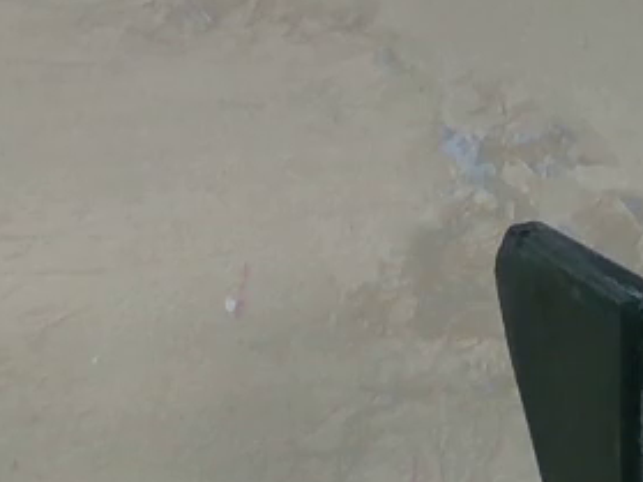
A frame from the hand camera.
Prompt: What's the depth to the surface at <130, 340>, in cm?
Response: around 27.0 cm

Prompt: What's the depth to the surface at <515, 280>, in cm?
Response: around 15.1 cm

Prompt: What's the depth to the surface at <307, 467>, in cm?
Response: around 25.4 cm

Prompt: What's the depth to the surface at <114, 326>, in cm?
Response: around 27.2 cm

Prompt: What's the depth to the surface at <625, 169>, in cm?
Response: around 31.5 cm

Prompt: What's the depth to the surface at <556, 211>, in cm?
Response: around 30.4 cm

